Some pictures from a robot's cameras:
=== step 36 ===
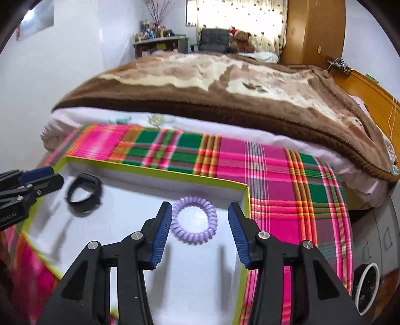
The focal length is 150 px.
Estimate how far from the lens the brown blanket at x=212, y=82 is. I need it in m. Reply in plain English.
Depth: 0.610 m.
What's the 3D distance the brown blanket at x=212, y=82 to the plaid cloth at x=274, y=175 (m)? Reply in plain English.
0.567 m or so.
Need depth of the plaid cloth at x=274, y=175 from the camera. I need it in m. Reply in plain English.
Maybe 0.201 m.
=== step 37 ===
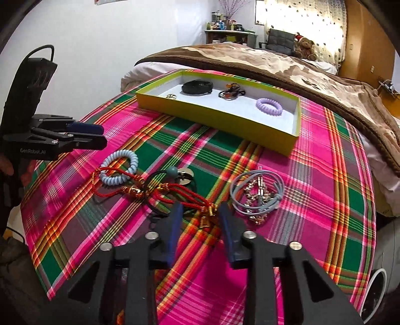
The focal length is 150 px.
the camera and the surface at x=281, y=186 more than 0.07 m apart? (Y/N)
Y.
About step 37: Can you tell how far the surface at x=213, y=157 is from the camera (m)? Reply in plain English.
It's about 0.178 m away.
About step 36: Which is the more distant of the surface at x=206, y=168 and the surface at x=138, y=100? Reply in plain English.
That's the surface at x=138, y=100.
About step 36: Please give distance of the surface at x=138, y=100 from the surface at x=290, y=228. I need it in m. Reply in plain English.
Best guess: 0.458 m.
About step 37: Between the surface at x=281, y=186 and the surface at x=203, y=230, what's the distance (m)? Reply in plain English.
Around 0.084 m.
